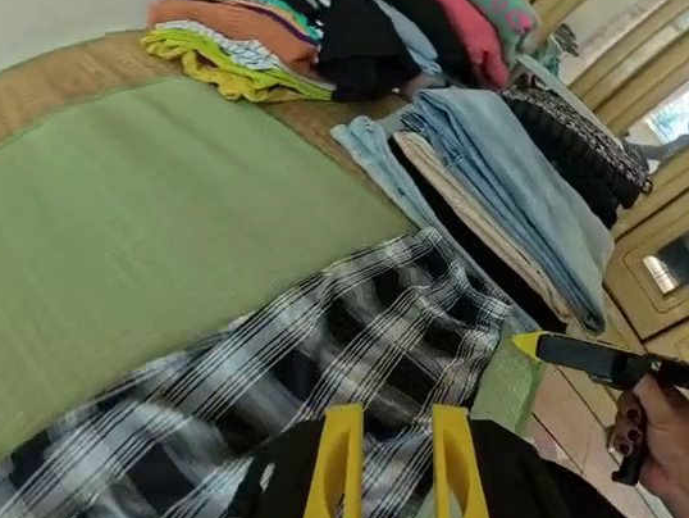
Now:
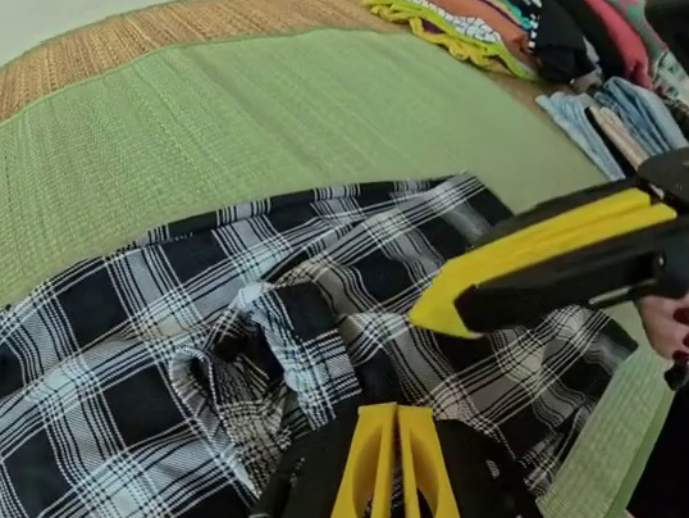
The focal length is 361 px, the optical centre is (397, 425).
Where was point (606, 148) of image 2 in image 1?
[416, 186]
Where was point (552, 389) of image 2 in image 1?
out of view
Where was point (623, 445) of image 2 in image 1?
out of view
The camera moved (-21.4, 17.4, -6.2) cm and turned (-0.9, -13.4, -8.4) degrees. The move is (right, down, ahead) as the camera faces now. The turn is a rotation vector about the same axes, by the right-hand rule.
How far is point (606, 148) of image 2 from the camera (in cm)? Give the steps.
In image 1: (416, 186)
Lens distortion: too large to triangulate
Depth: about 46.8 cm
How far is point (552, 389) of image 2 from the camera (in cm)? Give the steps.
In image 1: out of view, so can't triangulate
Depth: about 27.4 cm
